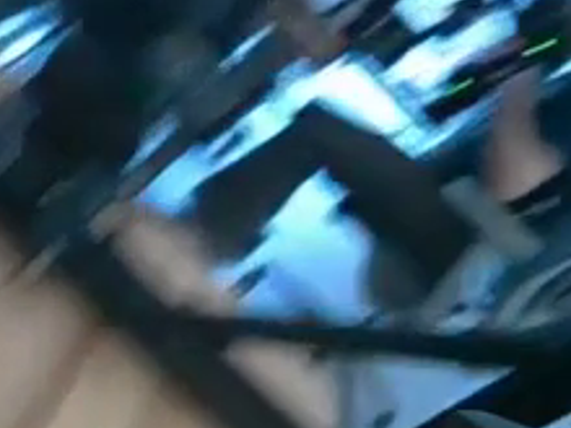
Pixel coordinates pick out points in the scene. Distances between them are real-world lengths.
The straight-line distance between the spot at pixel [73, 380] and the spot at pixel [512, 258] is 190 centimeters.
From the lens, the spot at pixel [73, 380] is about 57 centimeters away.
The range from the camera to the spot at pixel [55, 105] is 58 centimeters.
